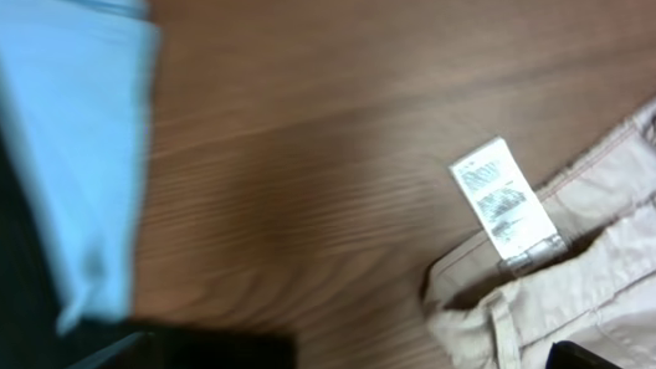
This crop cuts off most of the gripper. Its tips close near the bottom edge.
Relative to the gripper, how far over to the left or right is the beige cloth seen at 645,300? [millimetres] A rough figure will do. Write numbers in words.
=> one hundred eighty-six millimetres to the right
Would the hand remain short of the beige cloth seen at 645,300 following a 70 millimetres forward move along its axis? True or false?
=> true
